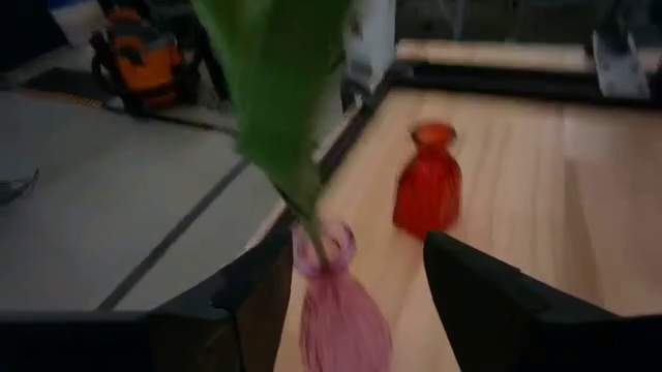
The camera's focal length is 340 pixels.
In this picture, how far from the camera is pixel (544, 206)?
34.1 centimetres
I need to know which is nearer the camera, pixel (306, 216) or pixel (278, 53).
Pixel (278, 53)
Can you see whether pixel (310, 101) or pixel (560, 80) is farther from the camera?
Pixel (560, 80)
